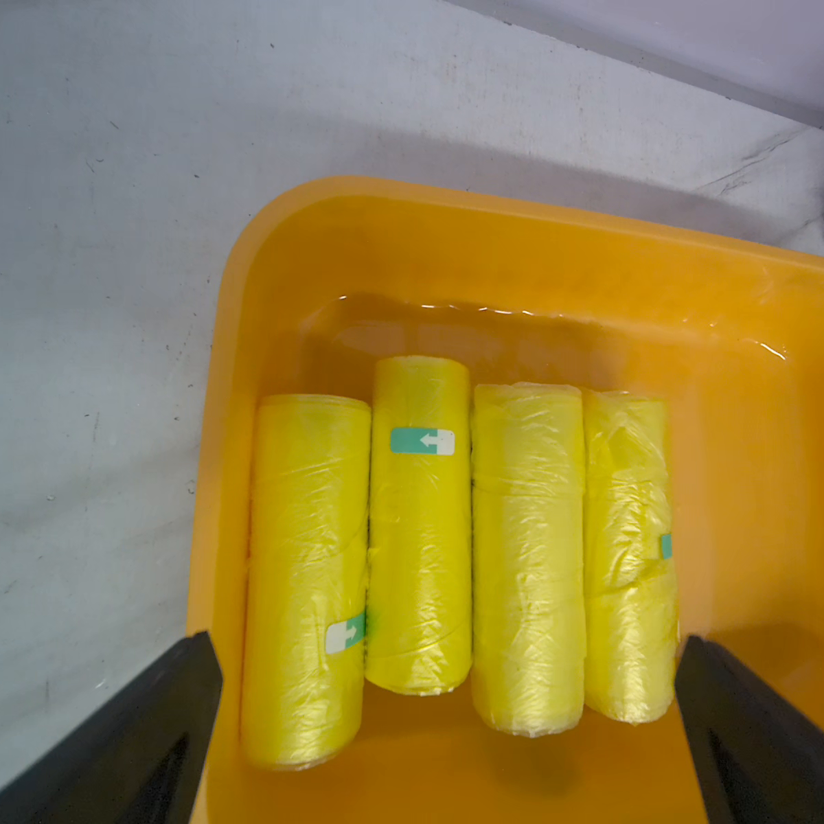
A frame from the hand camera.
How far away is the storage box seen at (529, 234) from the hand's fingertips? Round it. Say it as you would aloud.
seventeen centimetres
